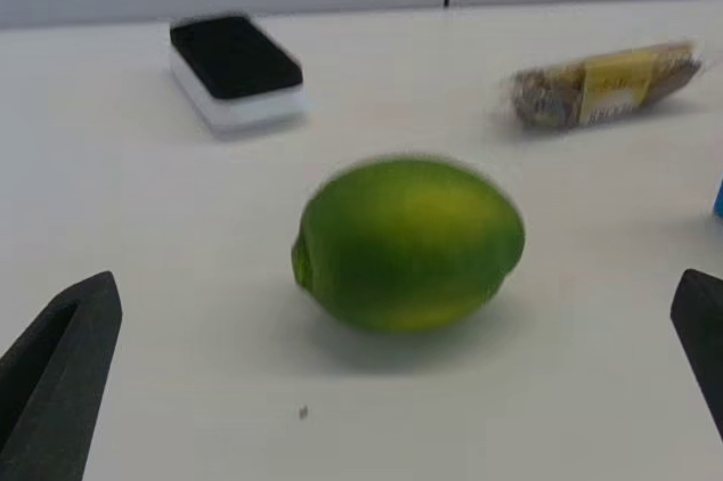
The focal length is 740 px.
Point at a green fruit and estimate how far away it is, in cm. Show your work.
Pixel: (408, 245)
Edge pixels: (294, 245), (522, 245)
Apparent size = 522 - 294 = 228 px
Actual size ~ 8.5 cm
Distance = focal length * actual size / apparent size = 740 * 8.5 / 228 = 27.6 cm
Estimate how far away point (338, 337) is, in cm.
29.7
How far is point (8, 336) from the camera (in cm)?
30.7
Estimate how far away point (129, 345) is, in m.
0.30
